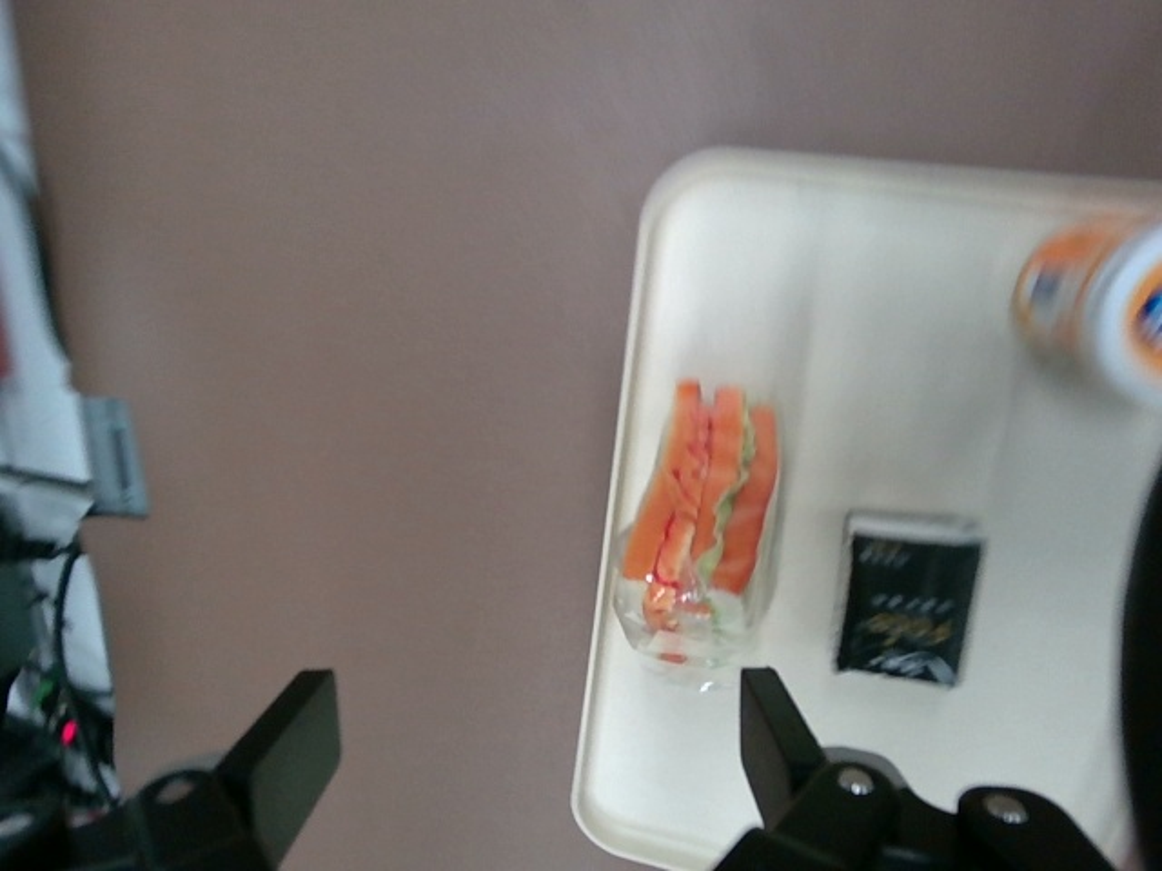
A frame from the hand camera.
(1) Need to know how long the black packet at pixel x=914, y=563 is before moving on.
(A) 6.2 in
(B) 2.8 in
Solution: B
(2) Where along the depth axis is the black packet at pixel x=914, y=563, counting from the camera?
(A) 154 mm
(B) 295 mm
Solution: B
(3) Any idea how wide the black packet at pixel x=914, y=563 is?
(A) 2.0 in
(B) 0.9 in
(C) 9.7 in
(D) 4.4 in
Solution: A
